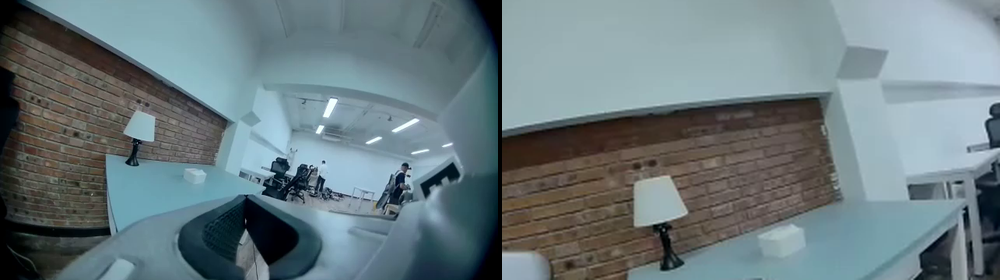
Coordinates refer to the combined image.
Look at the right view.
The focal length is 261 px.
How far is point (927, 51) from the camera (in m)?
2.254
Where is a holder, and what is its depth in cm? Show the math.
Position in the image: (778, 237)
Endpoints: (759, 249), (803, 234)
Apparent size = √((803 - 759)² + (249 - 234)²) = 46 px
True size ≈ 16.2 cm
Depth = focal length × true size / apparent size = 261 × 16.2 / 46 = 91.9 cm
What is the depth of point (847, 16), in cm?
140.6
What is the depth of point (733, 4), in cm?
131.1
